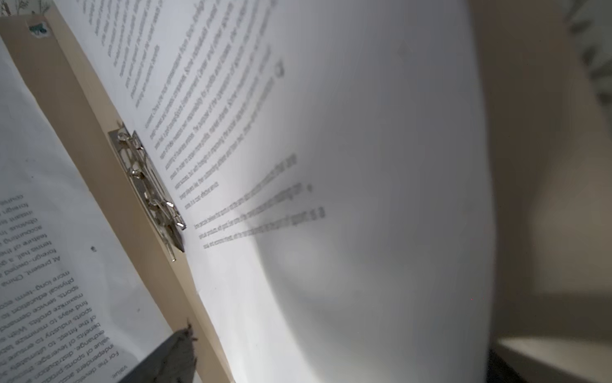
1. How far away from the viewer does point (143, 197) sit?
~21.5cm.
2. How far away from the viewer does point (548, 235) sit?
~6.6cm.
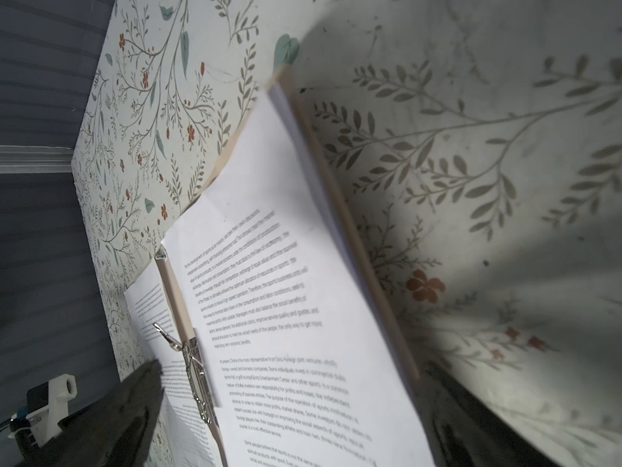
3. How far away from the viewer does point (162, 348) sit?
~35.4cm.
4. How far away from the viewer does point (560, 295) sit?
~9.3cm.
